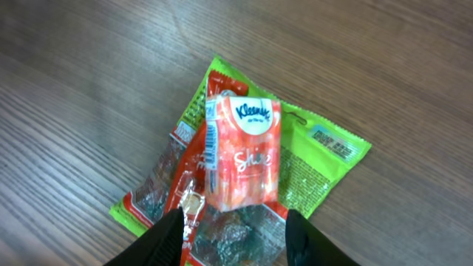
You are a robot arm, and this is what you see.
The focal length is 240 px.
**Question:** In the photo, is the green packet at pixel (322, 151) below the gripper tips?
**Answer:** no

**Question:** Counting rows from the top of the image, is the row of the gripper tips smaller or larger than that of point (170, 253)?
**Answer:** smaller

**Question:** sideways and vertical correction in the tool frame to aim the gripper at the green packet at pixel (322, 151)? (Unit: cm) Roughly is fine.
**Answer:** right by 7 centimetres, down by 2 centimetres

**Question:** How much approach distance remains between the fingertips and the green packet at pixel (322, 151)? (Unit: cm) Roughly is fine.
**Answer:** 10 centimetres

